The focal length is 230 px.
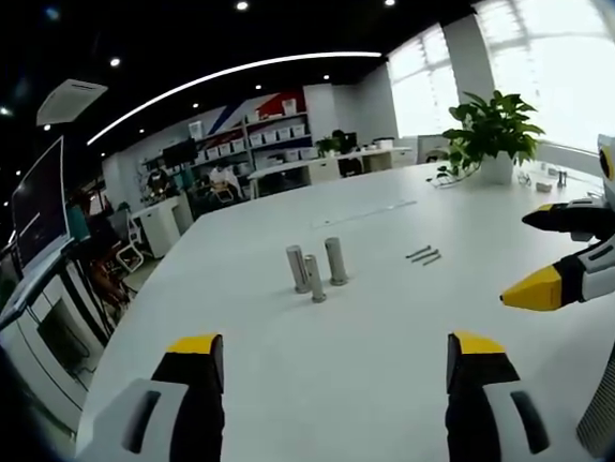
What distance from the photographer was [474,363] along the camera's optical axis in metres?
0.059

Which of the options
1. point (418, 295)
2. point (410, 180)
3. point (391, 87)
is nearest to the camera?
point (418, 295)

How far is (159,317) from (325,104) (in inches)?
221.13

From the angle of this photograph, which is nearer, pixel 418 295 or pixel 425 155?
pixel 418 295

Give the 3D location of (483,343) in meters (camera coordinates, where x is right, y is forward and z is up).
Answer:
(0.077, 0.069, -0.050)

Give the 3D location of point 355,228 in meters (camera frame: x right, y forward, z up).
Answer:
(0.102, 0.478, 0.005)

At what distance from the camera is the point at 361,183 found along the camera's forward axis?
0.922 meters

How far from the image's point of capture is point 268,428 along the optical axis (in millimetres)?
130

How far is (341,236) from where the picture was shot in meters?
0.455

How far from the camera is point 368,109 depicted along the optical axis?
4.758 meters

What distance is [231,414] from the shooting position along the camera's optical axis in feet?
0.473

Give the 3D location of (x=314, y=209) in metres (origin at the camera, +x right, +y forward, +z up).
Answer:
(0.021, 0.683, 0.065)

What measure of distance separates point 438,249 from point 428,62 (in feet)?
12.477

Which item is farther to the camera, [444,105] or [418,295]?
[444,105]

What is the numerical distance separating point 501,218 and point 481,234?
11.5 centimetres

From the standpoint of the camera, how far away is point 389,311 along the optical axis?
0.232 meters

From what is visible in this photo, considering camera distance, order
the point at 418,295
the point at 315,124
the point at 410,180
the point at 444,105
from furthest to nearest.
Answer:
1. the point at 315,124
2. the point at 444,105
3. the point at 410,180
4. the point at 418,295

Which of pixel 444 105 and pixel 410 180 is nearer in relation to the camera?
pixel 410 180

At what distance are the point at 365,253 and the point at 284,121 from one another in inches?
204.03

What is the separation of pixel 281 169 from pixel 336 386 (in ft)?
10.625

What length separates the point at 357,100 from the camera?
16.643 feet

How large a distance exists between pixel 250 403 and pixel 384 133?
16.775ft

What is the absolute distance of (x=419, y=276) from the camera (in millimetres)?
276
